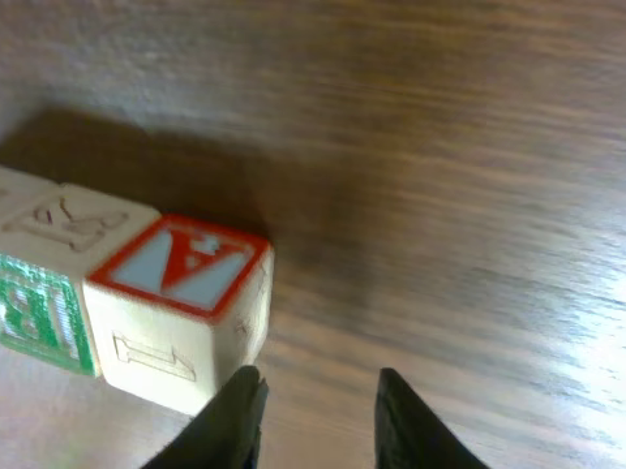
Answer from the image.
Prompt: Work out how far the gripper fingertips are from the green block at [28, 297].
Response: 6.4 cm

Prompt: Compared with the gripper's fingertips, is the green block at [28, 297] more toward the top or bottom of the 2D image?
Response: top

